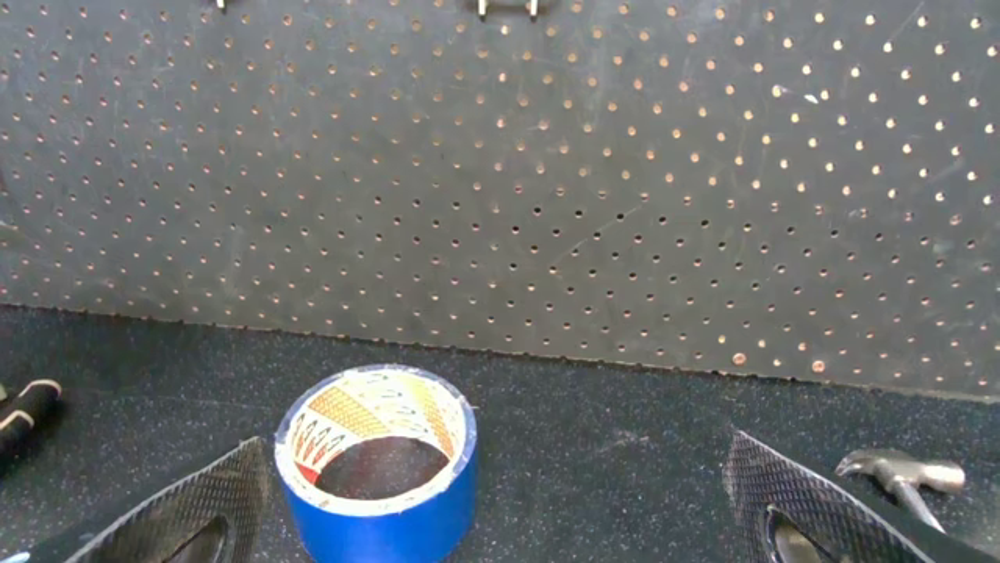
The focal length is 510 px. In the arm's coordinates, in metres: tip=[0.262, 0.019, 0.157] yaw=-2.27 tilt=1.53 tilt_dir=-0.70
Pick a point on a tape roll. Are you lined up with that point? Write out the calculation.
Tape roll: pixel (377, 404)
Going straight down, the gripper lands: below the image
Offset right in the image ≈ -0.063 m
Offset up in the image ≈ 0.136 m
Image right, in the arm's axes = (cos(yaw), sin(yaw)) = (cos(-2.27), sin(-2.27)) = (-0.644, -0.765)
Image up, in the arm's axes = (-sin(yaw), cos(yaw)) = (0.765, -0.644)
Move = offset right * image right + offset up * image up = -0.063 * (-0.644, -0.765) + 0.136 * (0.765, -0.644) = (0.145, -0.039) m
New position = tip + move = (0.262, 0.019) + (0.145, -0.039) = (0.407, -0.020) m
Distance to move = sqrt(0.145^2 + (-0.039)^2) = 0.150 m
Lined up (within 0.02 m)? 0.150 >= 0.02, so no
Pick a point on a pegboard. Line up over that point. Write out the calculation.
Pegboard: pixel (636, 182)
Going straight down, the gripper lands: below the image
Offset right in the image ≈ 0.080 m
Offset up in the image ≈ 0.224 m
Image right, in the arm's axes = (cos(yaw), sin(yaw)) = (cos(-2.27), sin(-2.27)) = (-0.644, -0.765)
Image up, in the arm's axes = (-sin(yaw), cos(yaw)) = (0.765, -0.644)
Move = offset right * image right + offset up * image up = 0.080 * (-0.644, -0.765) + 0.224 * (0.765, -0.644) = (0.120, -0.205) m
New position = tip + move = (0.262, 0.019) + (0.120, -0.205) = (0.382, -0.186) m
Distance to move = sqrt(0.120^2 + (-0.205)^2) = 0.238 m
Lined up before moving (within 0.02 m)? 0.238 >= 0.02, so no
